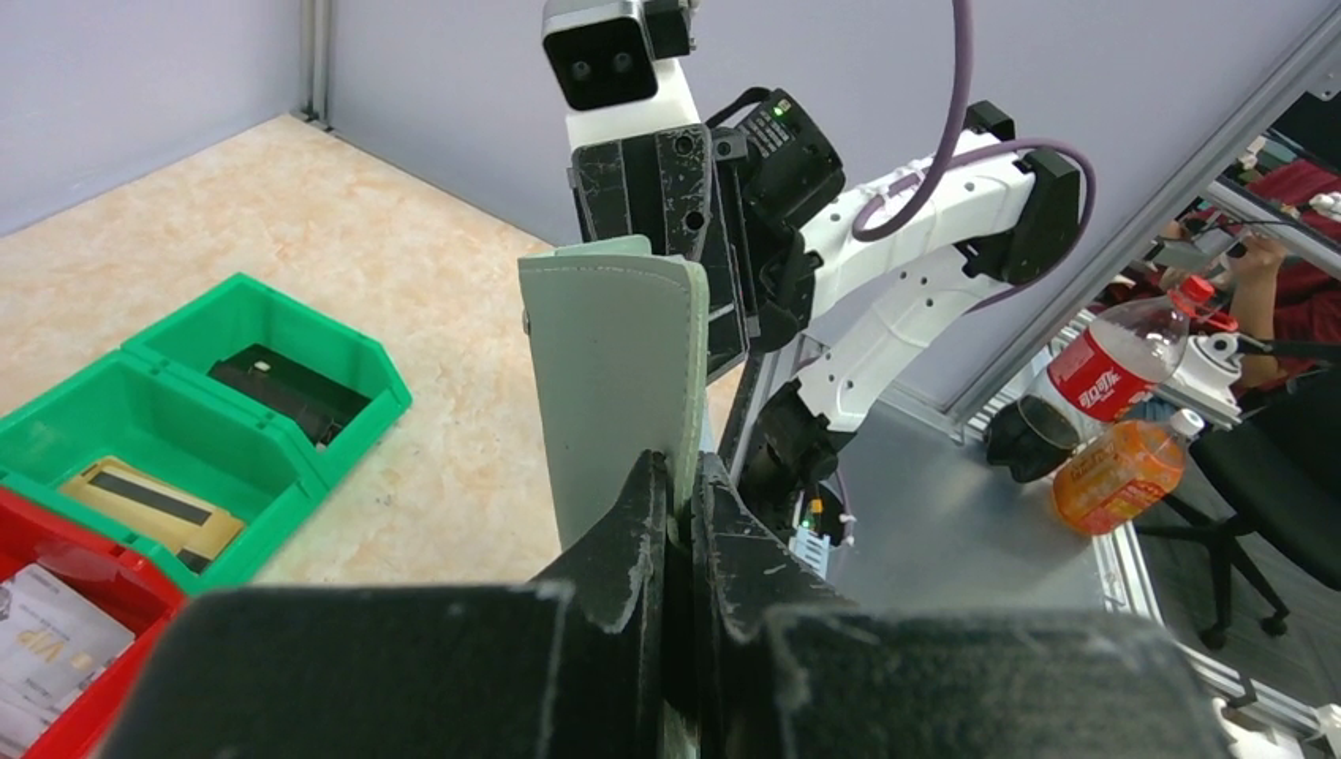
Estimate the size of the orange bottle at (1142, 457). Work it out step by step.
Real size ≈ 20.5 cm
Opposite edges: (1063, 518), (1199, 415)
Size in the image = √((1199 - 1063)² + (518 - 415)²) = 171 px
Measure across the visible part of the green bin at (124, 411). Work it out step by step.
Real size ≈ 12.2 cm
Opposite edges: (115, 540), (201, 390)
Size in the image = √((201 - 115)² + (540 - 390)²) = 173 px
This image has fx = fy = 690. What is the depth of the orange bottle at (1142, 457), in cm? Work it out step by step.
Depth = focal length × real size / size in the image = 690 × 20.5 / 171 = 82.7 cm
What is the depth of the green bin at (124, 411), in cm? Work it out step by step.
Depth = focal length × real size / size in the image = 690 × 12.2 / 173 = 48.7 cm
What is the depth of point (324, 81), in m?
0.942
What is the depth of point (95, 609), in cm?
44.0
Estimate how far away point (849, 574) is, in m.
0.727
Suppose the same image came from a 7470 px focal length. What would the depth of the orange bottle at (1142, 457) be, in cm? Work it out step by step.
Depth = focal length × real size / size in the image = 7470 × 20.5 / 171 = 895.5 cm
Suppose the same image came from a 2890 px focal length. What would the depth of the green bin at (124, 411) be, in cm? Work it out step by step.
Depth = focal length × real size / size in the image = 2890 × 12.2 / 173 = 203.8 cm
